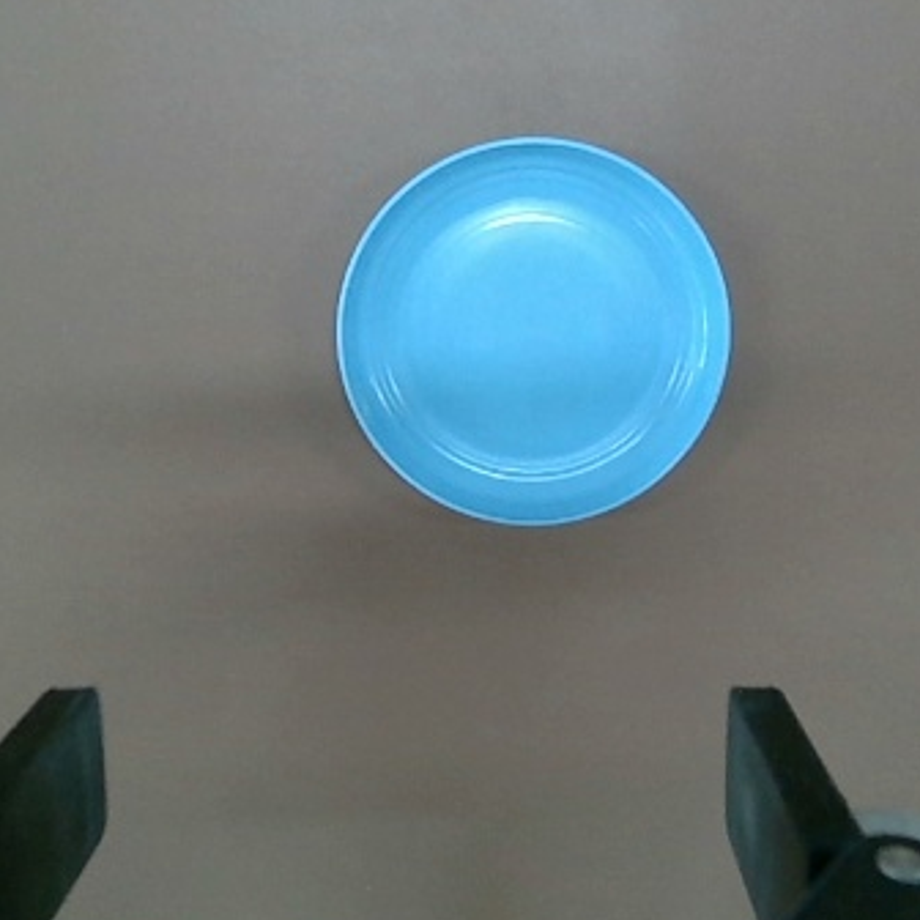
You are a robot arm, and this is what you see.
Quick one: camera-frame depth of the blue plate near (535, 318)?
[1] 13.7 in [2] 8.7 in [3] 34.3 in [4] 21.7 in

4

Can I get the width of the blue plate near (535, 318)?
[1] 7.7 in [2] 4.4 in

1

